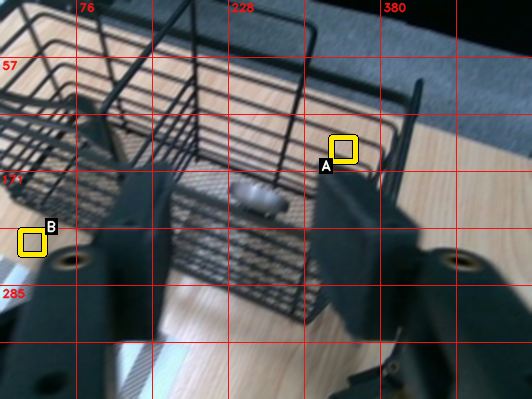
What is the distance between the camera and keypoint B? 26.0 cm
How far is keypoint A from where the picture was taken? 32.5 cm
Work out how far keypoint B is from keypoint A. 23.6 cm
